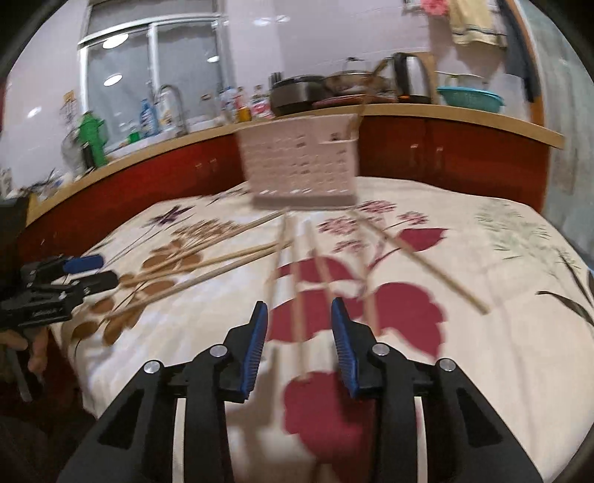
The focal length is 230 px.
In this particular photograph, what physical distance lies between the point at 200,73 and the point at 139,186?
1.186m

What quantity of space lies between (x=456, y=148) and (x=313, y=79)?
849mm

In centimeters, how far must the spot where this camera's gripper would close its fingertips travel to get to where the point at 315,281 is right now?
8.3

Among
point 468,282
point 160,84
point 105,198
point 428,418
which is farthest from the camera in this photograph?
point 160,84

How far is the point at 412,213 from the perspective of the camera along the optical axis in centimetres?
30.7

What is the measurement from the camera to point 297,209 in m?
0.361

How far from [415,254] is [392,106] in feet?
1.812

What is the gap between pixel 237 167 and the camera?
0.927 m

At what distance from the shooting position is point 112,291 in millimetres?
232

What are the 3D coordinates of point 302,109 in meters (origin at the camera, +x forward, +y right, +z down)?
(0.993, 0.019, -0.714)

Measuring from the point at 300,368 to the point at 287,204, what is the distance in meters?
0.275

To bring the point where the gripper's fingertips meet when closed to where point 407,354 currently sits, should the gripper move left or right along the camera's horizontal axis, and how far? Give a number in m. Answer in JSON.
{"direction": "right", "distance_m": 0.072}

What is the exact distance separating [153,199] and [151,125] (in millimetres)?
694

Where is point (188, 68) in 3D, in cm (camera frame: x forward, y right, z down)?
(111.4, -80.5, -132.5)

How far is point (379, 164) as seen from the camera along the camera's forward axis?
2.203ft

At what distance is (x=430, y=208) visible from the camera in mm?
314

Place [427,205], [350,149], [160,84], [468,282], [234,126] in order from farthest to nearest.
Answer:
1. [160,84]
2. [234,126]
3. [427,205]
4. [350,149]
5. [468,282]

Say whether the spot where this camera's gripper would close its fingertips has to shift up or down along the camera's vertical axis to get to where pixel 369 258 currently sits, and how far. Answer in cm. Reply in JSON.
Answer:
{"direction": "up", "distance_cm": 2.8}

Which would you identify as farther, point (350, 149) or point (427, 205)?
point (427, 205)

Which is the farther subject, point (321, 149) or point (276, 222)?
point (276, 222)

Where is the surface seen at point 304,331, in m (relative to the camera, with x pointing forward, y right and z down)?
(0.162, 0.004, 0.060)

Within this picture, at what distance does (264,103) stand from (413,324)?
4.542 ft

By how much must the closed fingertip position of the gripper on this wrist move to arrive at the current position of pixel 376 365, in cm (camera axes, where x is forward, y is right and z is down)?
(-5.6, 2.8, 0.5)

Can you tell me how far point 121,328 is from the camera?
0.174m

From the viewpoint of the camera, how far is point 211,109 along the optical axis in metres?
1.255

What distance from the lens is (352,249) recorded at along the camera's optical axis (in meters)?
0.248

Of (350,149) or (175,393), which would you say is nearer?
(175,393)
